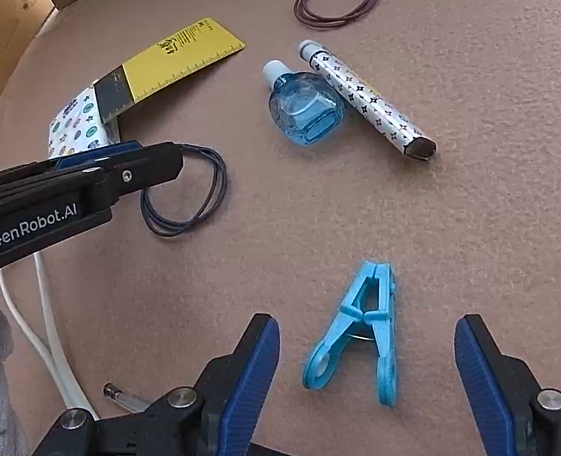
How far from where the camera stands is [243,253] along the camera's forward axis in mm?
172

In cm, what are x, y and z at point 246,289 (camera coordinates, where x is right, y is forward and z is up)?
(-1.5, 16.6, -2.6)

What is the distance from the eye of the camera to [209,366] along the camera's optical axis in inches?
3.68

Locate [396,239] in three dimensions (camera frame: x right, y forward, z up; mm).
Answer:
(44, 146, -5)

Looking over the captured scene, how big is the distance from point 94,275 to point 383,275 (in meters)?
0.165

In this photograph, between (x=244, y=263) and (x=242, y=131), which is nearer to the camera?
(x=244, y=263)

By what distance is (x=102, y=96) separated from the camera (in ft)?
0.737

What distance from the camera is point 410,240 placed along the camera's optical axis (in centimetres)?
14.3

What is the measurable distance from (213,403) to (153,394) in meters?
0.110

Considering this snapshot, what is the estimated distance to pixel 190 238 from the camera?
0.613 feet

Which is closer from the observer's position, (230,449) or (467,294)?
(230,449)

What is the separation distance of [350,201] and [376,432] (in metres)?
0.092

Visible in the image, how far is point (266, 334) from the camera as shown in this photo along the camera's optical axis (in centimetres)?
10.8

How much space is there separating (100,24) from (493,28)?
36.3cm

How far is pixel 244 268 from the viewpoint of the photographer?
17.0 centimetres

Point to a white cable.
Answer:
(65,372)

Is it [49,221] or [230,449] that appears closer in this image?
[230,449]

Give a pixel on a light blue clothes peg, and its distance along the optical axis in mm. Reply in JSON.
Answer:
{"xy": [359, 333], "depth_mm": 134}

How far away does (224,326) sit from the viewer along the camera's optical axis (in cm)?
16.5
